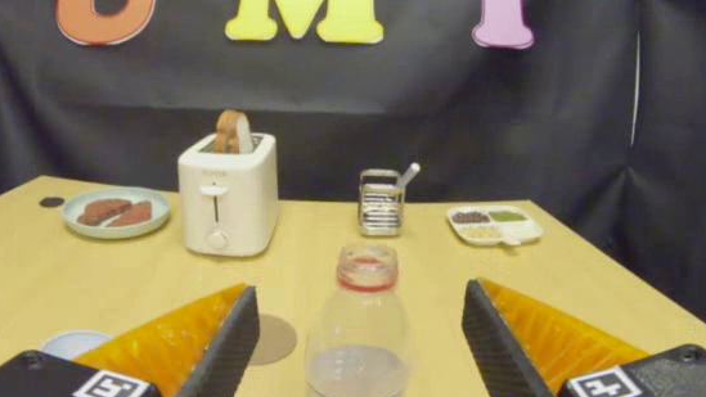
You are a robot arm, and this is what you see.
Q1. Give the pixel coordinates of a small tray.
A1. <494, 225>

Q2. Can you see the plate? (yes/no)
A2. Yes

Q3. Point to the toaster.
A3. <226, 194>

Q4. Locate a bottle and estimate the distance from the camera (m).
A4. <356, 355>, 0.210 meters

